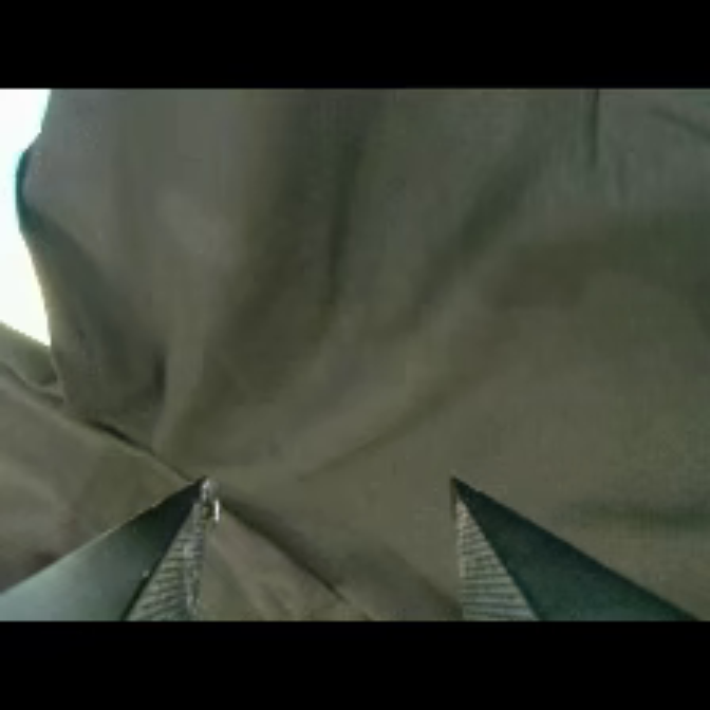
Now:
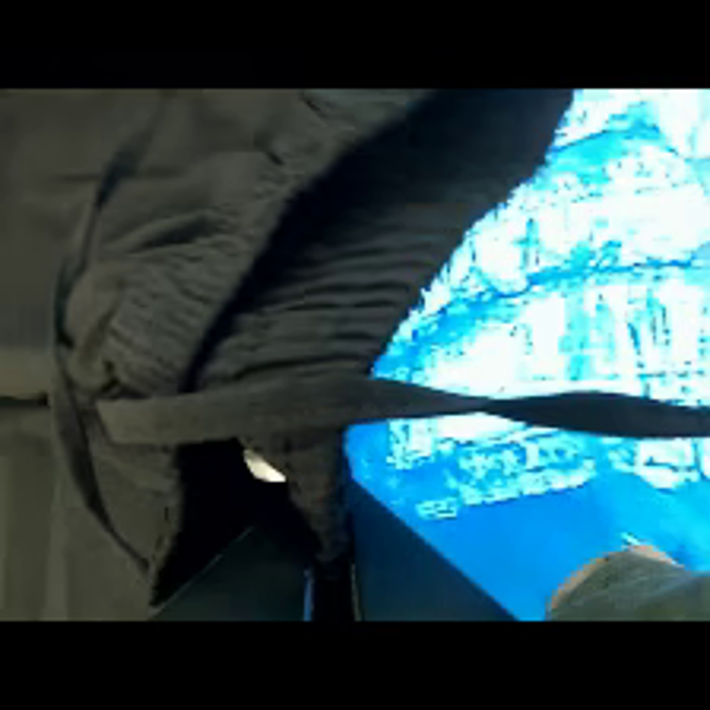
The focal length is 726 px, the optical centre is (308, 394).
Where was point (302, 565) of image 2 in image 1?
on the gripper
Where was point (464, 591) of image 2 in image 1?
on the gripper
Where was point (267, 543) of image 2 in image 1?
on the gripper
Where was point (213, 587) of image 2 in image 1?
on the gripper
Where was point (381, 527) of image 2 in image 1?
on the gripper
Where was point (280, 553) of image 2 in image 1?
on the gripper
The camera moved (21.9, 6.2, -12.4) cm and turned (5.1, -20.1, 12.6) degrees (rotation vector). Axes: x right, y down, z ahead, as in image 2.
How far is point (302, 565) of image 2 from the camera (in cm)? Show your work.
Match in image 1: it moves with the camera, so can't triangulate
Estimated depth: about 11.7 cm
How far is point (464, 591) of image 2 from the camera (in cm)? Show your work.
Match in image 1: it moves with the camera, so can't triangulate
Estimated depth: about 11.2 cm
